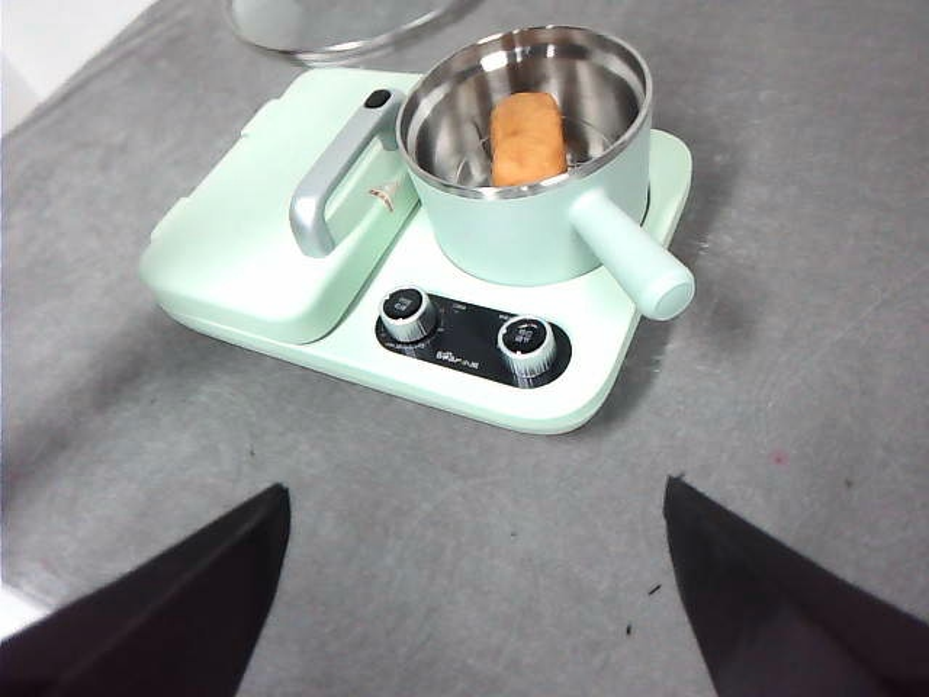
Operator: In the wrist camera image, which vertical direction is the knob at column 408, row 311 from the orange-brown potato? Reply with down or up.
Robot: down
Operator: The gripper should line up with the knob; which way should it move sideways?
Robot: left
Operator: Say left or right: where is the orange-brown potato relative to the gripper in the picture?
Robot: right
